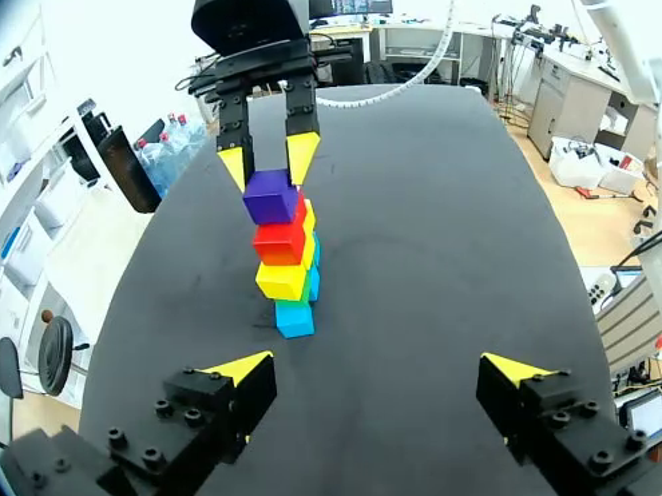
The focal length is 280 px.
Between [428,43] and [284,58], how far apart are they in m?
2.85

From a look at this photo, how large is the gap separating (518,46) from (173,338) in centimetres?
278.2

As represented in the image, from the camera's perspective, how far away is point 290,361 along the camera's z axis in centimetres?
26.1

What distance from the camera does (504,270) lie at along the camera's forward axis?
10.94 inches

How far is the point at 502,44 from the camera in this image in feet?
5.49

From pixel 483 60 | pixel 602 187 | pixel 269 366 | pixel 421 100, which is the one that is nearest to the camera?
pixel 269 366

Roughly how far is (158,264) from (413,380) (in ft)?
1.28

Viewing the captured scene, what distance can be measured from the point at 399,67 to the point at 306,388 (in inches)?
105.95

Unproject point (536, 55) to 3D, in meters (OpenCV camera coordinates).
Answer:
(1.416, -1.452, 1.271)

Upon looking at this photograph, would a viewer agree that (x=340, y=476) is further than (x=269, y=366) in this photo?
Yes

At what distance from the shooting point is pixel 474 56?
2.05 metres

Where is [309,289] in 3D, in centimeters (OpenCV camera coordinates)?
(-2.1, 4.0, 27.1)

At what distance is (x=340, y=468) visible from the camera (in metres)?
0.19

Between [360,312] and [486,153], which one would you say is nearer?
[360,312]

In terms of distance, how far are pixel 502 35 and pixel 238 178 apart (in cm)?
265.2

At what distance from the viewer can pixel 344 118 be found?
0.56 metres

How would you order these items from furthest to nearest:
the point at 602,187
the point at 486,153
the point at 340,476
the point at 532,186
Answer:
the point at 602,187
the point at 486,153
the point at 532,186
the point at 340,476

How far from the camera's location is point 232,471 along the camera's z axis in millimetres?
195

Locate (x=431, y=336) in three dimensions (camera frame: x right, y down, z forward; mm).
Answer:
(96, 86, 251)

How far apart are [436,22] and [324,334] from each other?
9.227 feet

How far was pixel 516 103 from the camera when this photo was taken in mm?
1973

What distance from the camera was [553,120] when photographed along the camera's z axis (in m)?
1.32

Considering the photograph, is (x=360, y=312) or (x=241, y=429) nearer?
(x=241, y=429)
